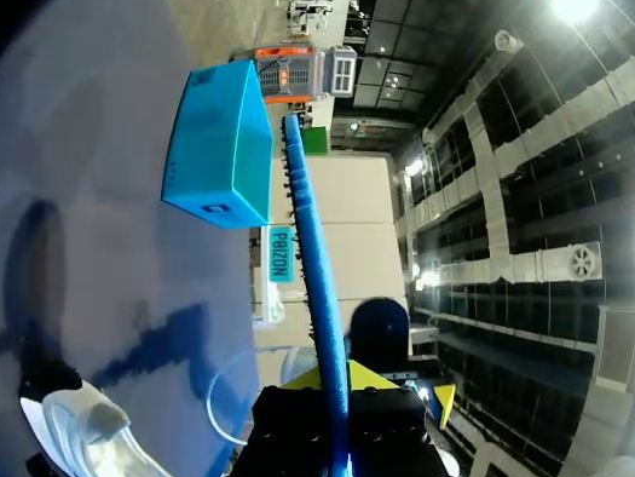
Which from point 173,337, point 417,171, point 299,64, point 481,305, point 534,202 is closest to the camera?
point 173,337

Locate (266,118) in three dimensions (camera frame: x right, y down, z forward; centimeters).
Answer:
(-14.9, -34.3, 66.2)

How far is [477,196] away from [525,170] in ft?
4.58

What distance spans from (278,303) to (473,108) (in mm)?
5854

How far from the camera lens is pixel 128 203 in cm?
29.7

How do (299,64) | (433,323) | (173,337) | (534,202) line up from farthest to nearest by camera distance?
(433,323) > (534,202) > (299,64) > (173,337)

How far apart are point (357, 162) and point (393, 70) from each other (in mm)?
4814

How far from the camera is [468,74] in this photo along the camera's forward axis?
4469 mm

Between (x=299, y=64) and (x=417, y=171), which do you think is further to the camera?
(x=417, y=171)

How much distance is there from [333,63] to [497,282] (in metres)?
4.92

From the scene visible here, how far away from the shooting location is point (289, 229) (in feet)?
6.20

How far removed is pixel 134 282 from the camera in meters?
0.31

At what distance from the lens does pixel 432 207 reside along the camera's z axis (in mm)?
6453

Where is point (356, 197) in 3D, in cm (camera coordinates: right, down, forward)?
(40.1, -43.0, 265.3)

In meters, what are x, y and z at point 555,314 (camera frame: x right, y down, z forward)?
(4.182, 1.224, 2.884)

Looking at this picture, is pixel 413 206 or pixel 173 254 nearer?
pixel 173 254

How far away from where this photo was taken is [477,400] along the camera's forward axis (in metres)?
4.27

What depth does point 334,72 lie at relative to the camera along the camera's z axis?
2.64m

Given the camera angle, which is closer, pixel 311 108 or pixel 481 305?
pixel 481 305

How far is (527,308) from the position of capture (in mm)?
3540

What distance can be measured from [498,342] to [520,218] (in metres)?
2.68

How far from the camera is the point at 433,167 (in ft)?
21.47

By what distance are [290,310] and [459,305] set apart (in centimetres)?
512.1
